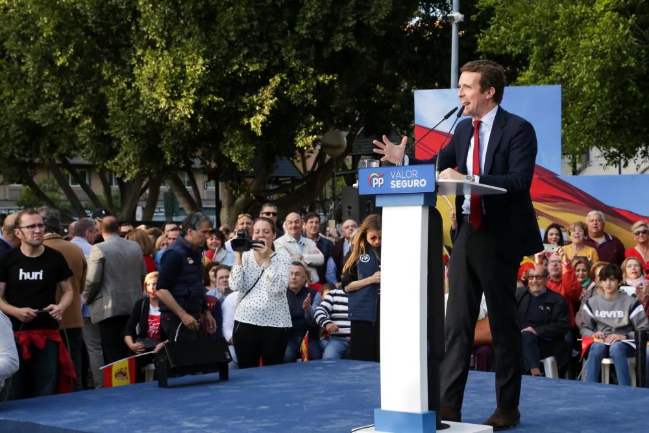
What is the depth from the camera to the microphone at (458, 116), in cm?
504.1
